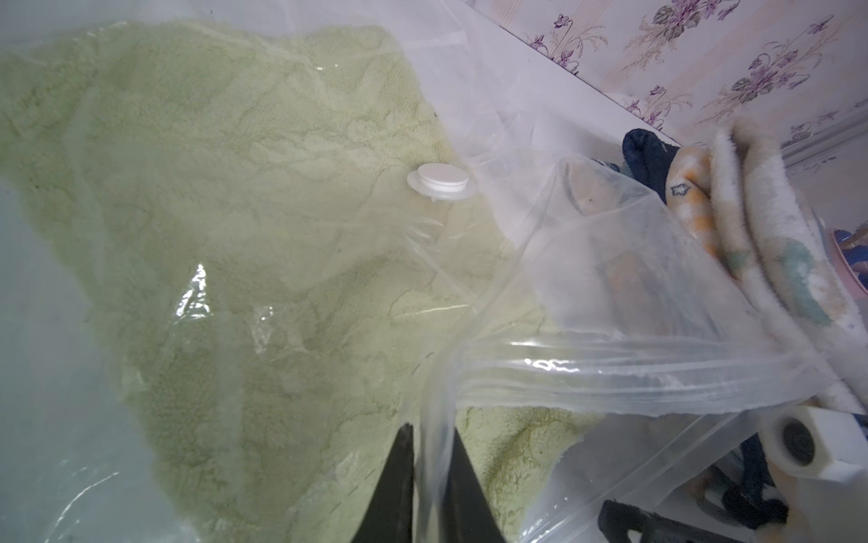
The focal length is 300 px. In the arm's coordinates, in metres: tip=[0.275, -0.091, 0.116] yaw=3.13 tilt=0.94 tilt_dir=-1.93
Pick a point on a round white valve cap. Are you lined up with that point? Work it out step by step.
Round white valve cap: pixel (441, 181)
Where the gripper would land if lowered straight down: (362, 423)
Error right in the image ≈ 0.045 m
Error up in the image ≈ 0.160 m
Image right, in the arm's axes = (cos(yaw), sin(yaw)) = (cos(3.13), sin(3.13)) = (-1.000, 0.012)
Image up, in the arm's axes = (-sin(yaw), cos(yaw)) = (-0.012, -1.000)
Move = error right × image right + error up × image up = 0.045 × (-1.000, 0.012) + 0.160 × (-0.012, -1.000) = (-0.047, -0.159) m
New position = tip + move = (0.275, -0.091) + (-0.047, -0.159) = (0.228, -0.250) m
Distance to move = √((-0.047)² + (-0.159)²) = 0.166 m
Lined up (within 0.02 m)? 0.166 ≥ 0.02, so no
